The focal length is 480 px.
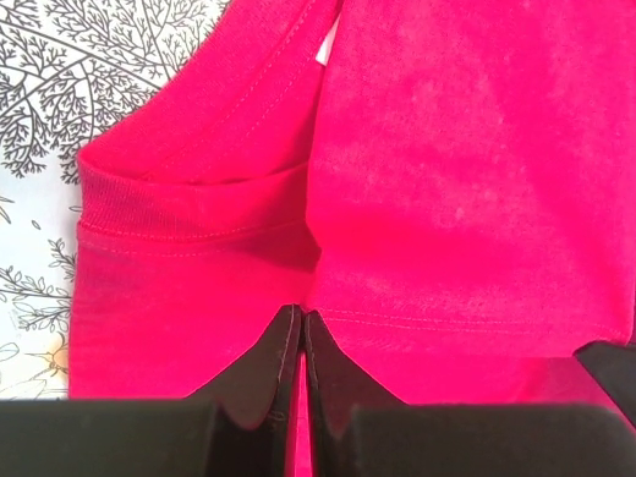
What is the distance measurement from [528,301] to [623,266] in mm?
51

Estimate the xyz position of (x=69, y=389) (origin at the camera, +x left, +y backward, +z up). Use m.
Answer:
(0.097, -0.179, -0.058)

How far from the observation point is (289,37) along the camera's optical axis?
148mm

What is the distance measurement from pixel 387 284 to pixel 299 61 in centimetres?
9.2

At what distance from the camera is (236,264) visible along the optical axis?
176mm

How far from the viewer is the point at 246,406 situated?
7.3 centimetres

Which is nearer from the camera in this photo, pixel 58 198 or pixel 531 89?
pixel 58 198

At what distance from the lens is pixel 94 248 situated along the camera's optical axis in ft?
0.50

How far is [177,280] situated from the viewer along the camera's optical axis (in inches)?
6.74

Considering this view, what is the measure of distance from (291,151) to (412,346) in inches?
4.22

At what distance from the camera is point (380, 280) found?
194 millimetres

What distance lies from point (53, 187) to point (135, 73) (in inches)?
1.73

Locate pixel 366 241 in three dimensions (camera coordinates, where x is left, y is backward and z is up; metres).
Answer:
(-0.018, -0.185, -0.001)

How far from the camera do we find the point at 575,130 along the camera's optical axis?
196 millimetres

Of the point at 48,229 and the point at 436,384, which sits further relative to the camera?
the point at 436,384

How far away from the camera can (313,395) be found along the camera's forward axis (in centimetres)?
8.0

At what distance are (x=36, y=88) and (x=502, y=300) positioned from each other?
0.653 ft

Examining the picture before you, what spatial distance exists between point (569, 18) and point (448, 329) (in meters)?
0.13

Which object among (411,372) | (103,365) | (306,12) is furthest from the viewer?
(411,372)

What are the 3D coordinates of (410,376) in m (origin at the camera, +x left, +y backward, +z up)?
(-0.045, -0.234, -0.068)

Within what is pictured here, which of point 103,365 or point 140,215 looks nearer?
point 140,215

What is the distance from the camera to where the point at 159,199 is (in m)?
0.15

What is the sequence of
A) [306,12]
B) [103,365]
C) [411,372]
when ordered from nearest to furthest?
[306,12], [103,365], [411,372]
